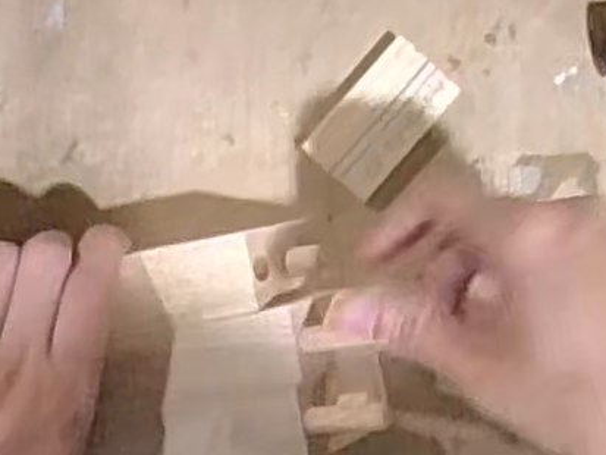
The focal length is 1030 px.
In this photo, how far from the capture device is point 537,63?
1.509ft

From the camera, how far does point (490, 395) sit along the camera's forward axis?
1.100ft

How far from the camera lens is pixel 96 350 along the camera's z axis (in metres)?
0.366

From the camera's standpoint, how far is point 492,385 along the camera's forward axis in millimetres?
335

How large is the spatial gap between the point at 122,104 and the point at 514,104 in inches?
6.72

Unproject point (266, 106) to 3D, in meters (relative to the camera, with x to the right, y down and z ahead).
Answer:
(-0.016, -0.052, 0.439)

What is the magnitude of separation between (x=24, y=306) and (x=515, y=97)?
0.231 meters

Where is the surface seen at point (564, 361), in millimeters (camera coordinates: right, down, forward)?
(79, 40, 320)

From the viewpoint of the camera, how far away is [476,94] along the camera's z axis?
0.455 m

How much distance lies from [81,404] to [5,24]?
16.3 cm

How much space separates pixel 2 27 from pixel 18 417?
0.164 m

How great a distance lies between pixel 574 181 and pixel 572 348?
159 millimetres

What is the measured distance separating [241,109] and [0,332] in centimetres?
14.3

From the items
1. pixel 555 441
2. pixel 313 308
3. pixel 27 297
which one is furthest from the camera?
pixel 313 308

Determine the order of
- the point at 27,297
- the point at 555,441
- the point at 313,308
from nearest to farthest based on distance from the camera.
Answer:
the point at 555,441
the point at 27,297
the point at 313,308

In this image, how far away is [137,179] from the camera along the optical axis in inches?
16.95

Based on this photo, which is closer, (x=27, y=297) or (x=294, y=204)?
(x=27, y=297)

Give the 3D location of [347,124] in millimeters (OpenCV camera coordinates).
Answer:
(19, -44, 438)

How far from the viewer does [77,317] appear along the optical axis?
365 millimetres

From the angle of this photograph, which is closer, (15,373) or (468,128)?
(15,373)

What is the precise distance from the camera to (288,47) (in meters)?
0.441

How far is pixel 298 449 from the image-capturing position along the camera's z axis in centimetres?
39.3

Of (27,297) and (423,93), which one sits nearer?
(27,297)
